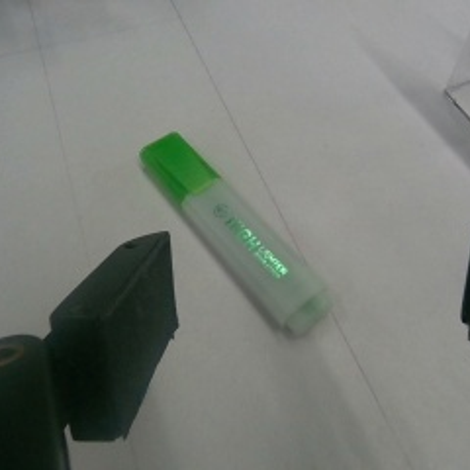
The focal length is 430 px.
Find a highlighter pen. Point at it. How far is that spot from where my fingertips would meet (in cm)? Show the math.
Where the fingertips would meet: at (315, 259), depth ~ 11.2 cm
Highlighter pen: at (281, 281), depth ~ 17.5 cm
Forward = object depth - fingertip depth = 17.5 - 11.2 = 6.3 cm
Right of the fingertips ~ -0.9 cm
Down from the fingertips ~ 1.3 cm
Distance = sqrt(forward**2 + right**2 + down**2) = sqrt(6.3**2 + (-0.9)**2 + 1.3**2) = 6.5 cm
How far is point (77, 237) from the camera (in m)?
0.199
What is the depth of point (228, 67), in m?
0.265
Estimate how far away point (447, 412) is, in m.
0.167
